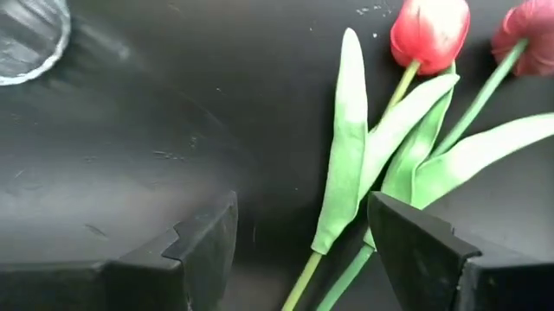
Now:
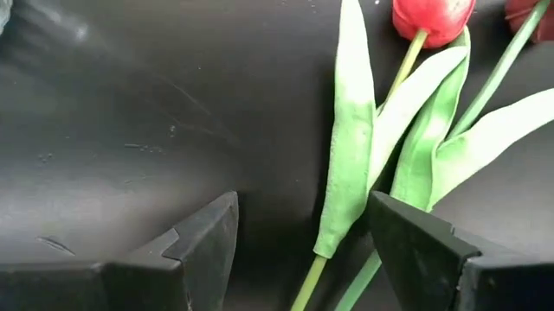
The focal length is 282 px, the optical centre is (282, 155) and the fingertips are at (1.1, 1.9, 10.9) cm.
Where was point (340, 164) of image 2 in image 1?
[336, 175]
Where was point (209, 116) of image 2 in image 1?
[223, 129]
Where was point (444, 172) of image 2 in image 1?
[422, 189]
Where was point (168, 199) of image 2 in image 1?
[187, 197]
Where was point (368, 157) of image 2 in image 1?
[360, 171]
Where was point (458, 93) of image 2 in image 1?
[440, 120]
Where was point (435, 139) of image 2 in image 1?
[416, 160]
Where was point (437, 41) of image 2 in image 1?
[429, 69]
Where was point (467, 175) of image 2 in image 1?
[443, 192]
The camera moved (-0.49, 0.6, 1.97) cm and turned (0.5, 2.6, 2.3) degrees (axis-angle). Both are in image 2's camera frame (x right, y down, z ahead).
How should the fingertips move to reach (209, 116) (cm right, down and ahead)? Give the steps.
Same point in image 1: (223, 129)
Lens distortion: small
Corrected for the turn = (223, 129) rotated by (-0.5, -2.6, -2.3) degrees = (209, 134)
Parallax in y = 134 - 116 = 18 px
Pixels from centre = 134 - 155 = -21 px
Depth = (focal length * move down - pixels from centre * move ahead) / parallax = (282 * 0.6 - (-21) * 1.97) / 18 = (169.2 - (-41.37)) / 18 = 210.57 / 18 = 11.7 cm
Right of the camera = (x - centre x) * depth / focal length = (209 - 282) * 11.7 / 282 = -3.0 cm
Down from the camera = (y - centre y) * depth / focal length = (116 - 155) * 11.7 / 282 = -1.6 cm
From the fingertips = (right, down, depth) - fingertips = (-3.0, -1.6, 11.7) - (1.1, 1.9, 10.9) = (-4.1, -3.5, 0.8) cm
Would the fingertips close on that exact spot? no
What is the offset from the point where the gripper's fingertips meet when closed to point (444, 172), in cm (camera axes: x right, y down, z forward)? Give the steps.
Same point in image 1: (422, 189)
Lens distortion: small
Corrected for the turn = (422, 189) rotated by (-0.5, -2.6, -2.3) degrees = (408, 185)
Parallax in x = 408 - 444 = -36 px
Pixels from centre = 408 - 282 = 126 px
Depth = (focal length * move right - pixels from centre * move ahead) / parallax = (282 * (-0.49) - 126 * 1.97) / (-36) = (-138.18 - 248.22) / (-36) = -386.4 / (-36) = 10.7 cm
Right of the camera = (x - centre x) * depth / focal length = (444 - 282) * 10.7 / 282 = 6.1 cm
Down from the camera = (y - centre y) * depth / focal length = (172 - 155) * 10.7 / 282 = 0.6 cm
From the fingertips = (right, down, depth) - fingertips = (6.1, 0.6, 10.7) - (1.1, 1.9, 10.9) = (5.0, -1.3, -0.2) cm
Would the fingertips close on that exact spot? no
